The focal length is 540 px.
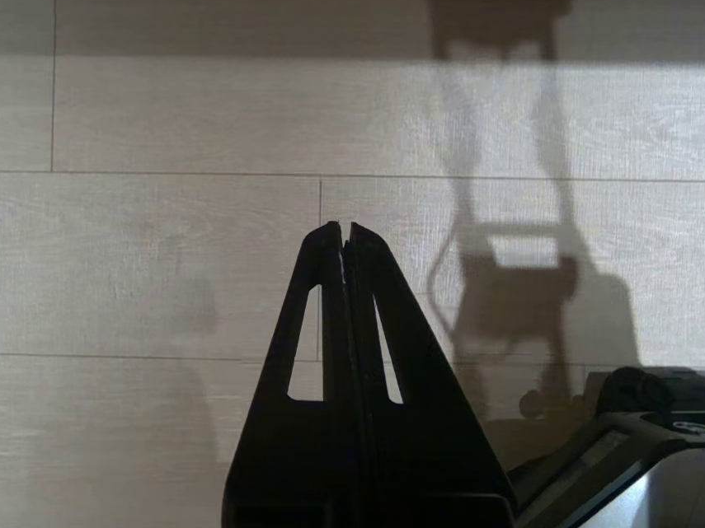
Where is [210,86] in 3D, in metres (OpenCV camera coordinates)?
(-0.151, -0.191, 0.558)

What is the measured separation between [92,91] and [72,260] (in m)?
0.184

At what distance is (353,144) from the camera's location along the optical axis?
57.2 cm

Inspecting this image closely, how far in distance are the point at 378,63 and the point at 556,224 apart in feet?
0.837

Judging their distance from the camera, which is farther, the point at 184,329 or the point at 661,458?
the point at 184,329

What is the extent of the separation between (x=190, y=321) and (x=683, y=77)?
58.3 cm

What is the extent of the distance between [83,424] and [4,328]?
13.6 centimetres

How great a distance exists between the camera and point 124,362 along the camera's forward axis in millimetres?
556

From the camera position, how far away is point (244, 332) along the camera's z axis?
0.566 metres

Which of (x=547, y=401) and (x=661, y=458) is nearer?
(x=661, y=458)

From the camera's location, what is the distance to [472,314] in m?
0.588

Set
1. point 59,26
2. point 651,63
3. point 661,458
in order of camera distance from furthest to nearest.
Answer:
point 651,63, point 59,26, point 661,458

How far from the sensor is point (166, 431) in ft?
1.840

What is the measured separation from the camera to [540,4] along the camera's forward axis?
58.4cm

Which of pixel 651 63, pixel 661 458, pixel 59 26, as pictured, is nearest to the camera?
pixel 661 458

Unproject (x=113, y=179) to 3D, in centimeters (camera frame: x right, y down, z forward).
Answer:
(-25.7, -9.1, 55.1)

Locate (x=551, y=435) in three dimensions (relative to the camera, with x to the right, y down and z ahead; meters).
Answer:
(0.211, 0.184, 0.597)

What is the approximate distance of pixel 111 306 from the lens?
0.554 meters

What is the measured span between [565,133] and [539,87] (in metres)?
0.055

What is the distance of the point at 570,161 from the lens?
0.592 meters

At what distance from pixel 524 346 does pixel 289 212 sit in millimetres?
288

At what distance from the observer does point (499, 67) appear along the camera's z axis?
0.583 meters

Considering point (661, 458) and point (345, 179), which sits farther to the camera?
point (345, 179)
